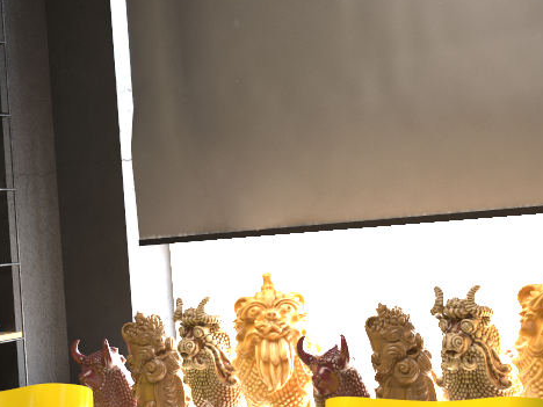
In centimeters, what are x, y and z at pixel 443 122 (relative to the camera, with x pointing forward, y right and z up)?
(384, 65, 31)

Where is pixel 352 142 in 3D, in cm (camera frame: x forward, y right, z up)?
(409, 32, 25)

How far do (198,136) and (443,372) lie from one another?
1.78 meters

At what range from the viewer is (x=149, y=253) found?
16.3 ft

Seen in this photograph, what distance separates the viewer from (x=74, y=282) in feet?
16.6

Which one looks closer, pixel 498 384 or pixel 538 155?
pixel 498 384

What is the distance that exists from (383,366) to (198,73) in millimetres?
1814

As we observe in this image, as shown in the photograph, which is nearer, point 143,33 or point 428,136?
point 428,136

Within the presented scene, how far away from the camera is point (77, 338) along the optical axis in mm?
5058

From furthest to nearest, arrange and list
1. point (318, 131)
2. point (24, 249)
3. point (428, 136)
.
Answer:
point (24, 249), point (318, 131), point (428, 136)

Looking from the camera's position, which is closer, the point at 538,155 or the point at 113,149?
the point at 538,155

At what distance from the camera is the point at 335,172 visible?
415cm

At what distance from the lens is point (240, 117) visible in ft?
14.4

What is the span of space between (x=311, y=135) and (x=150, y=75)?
3.10ft

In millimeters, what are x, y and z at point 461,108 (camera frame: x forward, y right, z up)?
(3797, 711, 357)

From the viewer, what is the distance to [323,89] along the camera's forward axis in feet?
13.7

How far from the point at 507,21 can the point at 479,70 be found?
21cm

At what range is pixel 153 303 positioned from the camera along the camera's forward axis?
16.2 feet

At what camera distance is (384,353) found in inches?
128

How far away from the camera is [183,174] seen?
4619 mm

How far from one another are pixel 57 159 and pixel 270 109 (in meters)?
1.31

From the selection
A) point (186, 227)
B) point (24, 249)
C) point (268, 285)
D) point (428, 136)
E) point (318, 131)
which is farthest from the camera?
point (24, 249)

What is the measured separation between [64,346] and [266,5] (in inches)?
76.6
